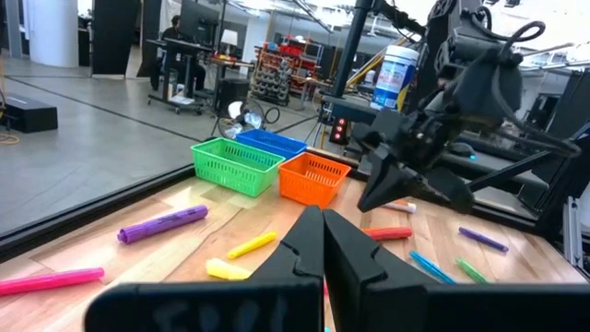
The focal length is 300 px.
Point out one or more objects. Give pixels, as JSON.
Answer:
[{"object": "closed point", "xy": [323, 242]}]

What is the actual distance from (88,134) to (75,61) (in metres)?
1.988

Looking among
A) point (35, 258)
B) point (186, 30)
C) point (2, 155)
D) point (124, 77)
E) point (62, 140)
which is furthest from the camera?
point (124, 77)

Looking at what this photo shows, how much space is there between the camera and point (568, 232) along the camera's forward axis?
52.7cm

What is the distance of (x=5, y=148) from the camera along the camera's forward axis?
1.750 m

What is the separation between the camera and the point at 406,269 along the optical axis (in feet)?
0.208

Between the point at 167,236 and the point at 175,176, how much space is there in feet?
0.375

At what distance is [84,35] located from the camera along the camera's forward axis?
346.6 cm

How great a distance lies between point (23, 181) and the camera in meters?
1.533

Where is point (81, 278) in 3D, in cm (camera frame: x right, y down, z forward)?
(-17.4, 8.9, 23.8)

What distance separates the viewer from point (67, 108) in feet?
7.833

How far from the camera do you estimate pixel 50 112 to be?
2075 mm

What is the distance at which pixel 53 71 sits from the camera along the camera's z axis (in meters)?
3.055

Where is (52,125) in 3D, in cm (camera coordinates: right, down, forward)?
(-175.2, -30.5, 210.7)

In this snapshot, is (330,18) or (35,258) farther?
(330,18)

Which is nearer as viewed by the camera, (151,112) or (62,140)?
(62,140)

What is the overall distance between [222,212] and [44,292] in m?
0.176

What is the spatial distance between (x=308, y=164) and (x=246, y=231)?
23.7cm
